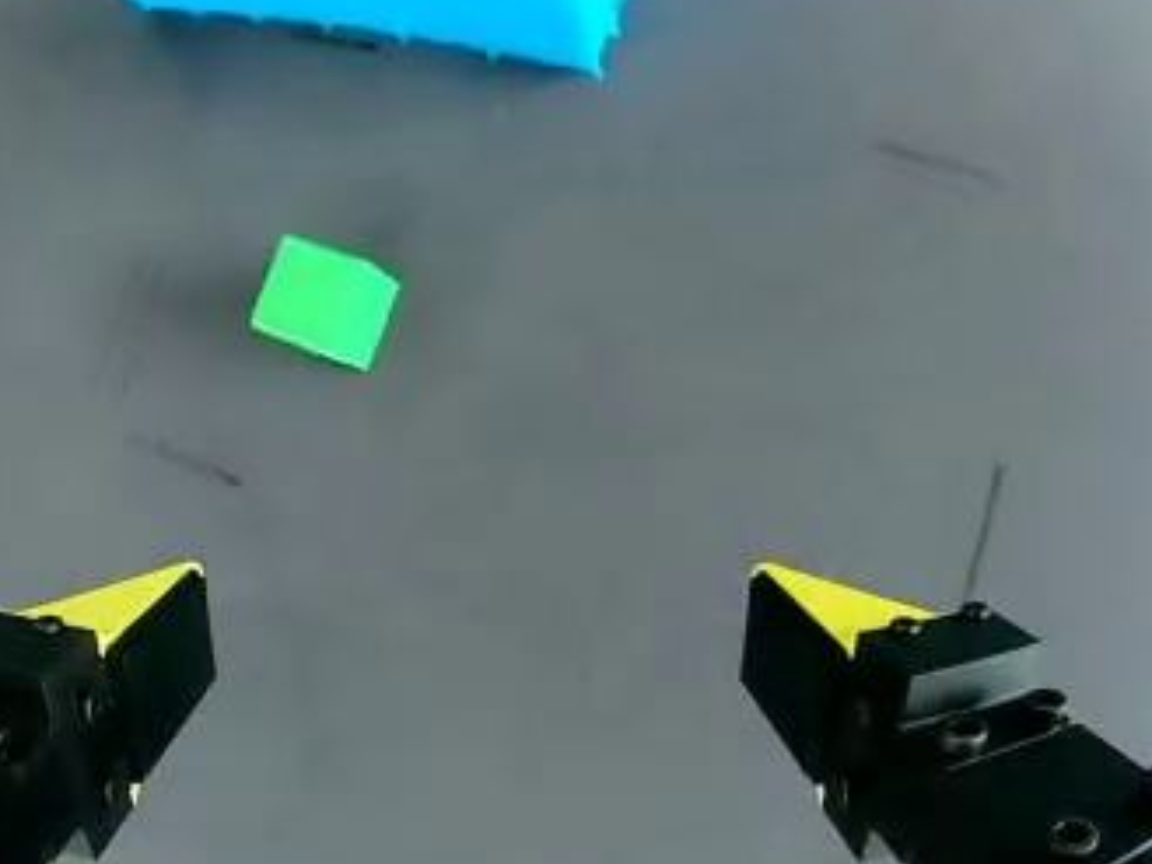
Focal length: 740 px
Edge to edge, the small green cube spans 0.039 m.
